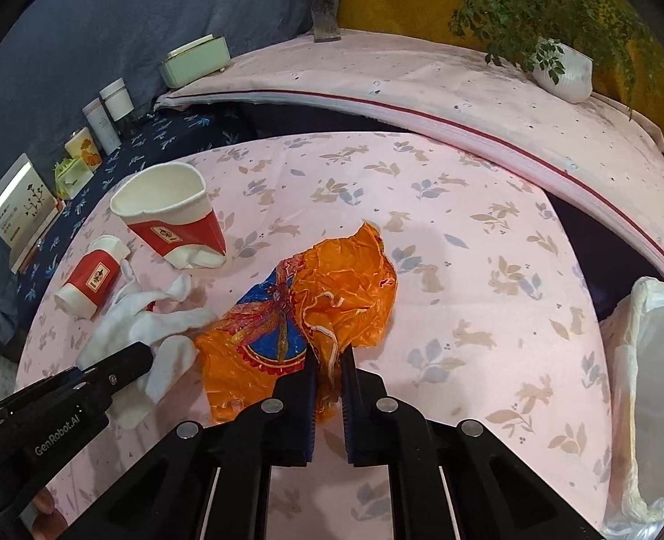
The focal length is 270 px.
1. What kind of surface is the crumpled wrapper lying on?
A pink tablecloth with a leaf pattern
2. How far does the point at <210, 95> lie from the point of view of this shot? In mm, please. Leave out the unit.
471
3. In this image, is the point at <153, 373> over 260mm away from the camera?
no
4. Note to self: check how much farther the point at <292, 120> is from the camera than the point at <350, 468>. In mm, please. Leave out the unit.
301
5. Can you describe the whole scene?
A black gripper reaches over a table towards a crumpled orange wrapper, with two red and white paper cups and a white glove to the left. Behind them are a curved ledge with a potted plant and a dark patterned cloth with several small items on it. A bin with a white liner stands at the right edge.
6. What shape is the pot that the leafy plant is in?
It is a rounded pot.
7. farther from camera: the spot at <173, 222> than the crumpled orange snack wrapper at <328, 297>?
yes
